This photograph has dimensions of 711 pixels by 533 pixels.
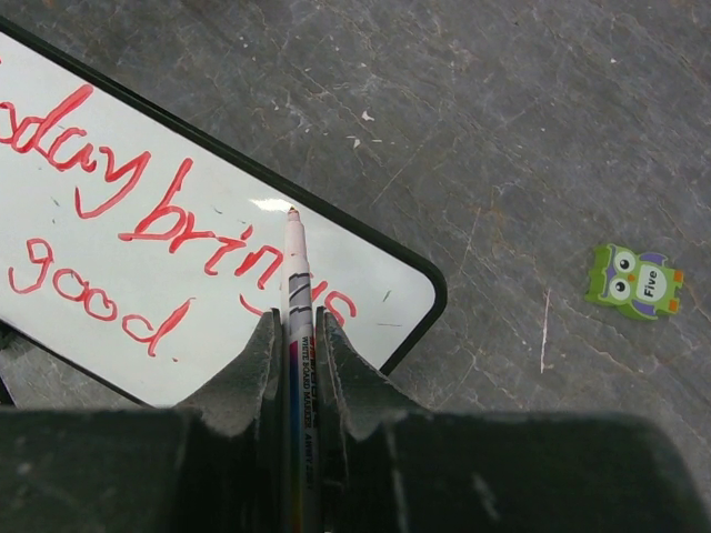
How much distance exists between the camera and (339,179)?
395 millimetres

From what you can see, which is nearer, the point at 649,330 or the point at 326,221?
the point at 326,221

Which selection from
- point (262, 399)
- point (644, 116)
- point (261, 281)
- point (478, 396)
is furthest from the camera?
point (644, 116)

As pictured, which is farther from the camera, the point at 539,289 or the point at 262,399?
the point at 539,289

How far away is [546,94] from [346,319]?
0.308 meters

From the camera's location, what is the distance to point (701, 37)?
470 mm

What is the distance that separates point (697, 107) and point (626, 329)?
0.215m

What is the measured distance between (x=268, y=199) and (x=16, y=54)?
13.9 cm

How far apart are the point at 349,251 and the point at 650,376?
1.073ft

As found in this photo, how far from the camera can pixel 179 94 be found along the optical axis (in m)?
0.380

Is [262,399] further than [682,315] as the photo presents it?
No

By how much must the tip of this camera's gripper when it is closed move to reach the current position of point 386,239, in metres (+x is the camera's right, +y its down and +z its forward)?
(0.030, -0.030, 0.078)

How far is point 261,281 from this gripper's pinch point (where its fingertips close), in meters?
0.108

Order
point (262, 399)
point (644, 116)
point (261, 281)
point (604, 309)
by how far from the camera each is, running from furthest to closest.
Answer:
point (644, 116) → point (604, 309) → point (261, 281) → point (262, 399)

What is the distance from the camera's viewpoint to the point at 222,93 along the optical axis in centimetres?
38.7

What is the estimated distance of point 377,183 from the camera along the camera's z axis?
1.313ft

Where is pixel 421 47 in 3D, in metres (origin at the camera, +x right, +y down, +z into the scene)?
(0.056, -0.190, 0.422)

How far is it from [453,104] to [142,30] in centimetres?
26.9

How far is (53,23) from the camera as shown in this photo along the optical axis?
0.369 m

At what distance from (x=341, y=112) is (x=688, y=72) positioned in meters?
0.321

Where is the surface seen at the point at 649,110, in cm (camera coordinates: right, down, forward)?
(25.9, -13.9, 45.2)

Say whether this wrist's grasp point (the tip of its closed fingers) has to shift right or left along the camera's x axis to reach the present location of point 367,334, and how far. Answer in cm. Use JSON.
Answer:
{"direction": "right", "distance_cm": 2.2}

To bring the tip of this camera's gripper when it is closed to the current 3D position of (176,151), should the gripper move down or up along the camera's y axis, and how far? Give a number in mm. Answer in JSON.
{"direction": "up", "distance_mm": 72}

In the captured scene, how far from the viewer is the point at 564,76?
44.2 cm

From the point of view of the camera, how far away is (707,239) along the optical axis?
1.465 ft

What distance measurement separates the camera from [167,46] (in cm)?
38.3

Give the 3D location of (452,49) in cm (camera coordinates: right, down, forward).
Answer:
(8.3, -18.9, 42.7)
